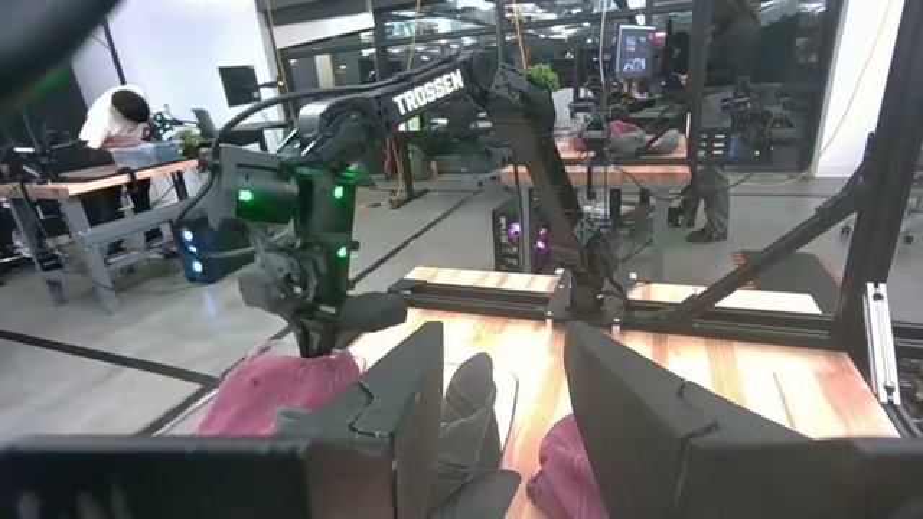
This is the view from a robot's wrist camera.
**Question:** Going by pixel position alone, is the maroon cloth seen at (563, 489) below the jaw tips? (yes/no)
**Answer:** Yes.

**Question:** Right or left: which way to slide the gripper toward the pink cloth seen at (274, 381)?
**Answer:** Left.

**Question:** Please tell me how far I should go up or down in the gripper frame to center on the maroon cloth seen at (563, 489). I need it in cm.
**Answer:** Down by 28.1 cm.

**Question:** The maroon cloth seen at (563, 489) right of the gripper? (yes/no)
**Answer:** Yes.

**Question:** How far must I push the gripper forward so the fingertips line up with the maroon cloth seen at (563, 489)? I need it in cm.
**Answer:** ~23.1 cm.

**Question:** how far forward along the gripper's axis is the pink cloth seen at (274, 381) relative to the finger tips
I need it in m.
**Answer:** ~0.289 m.

